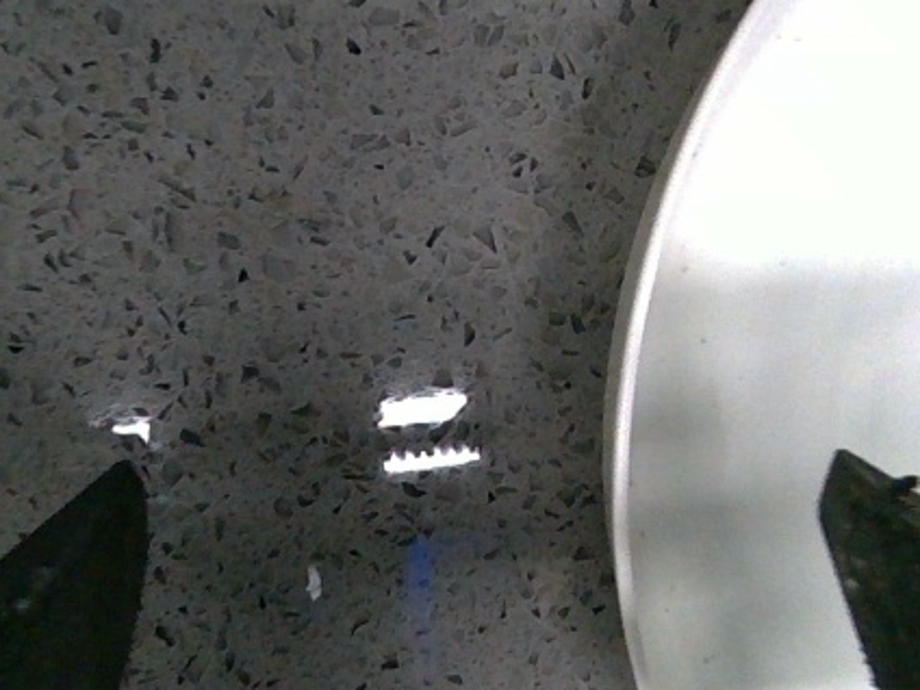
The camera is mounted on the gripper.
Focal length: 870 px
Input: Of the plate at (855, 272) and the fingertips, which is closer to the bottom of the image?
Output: The fingertips.
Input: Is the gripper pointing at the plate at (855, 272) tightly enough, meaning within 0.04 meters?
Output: No.
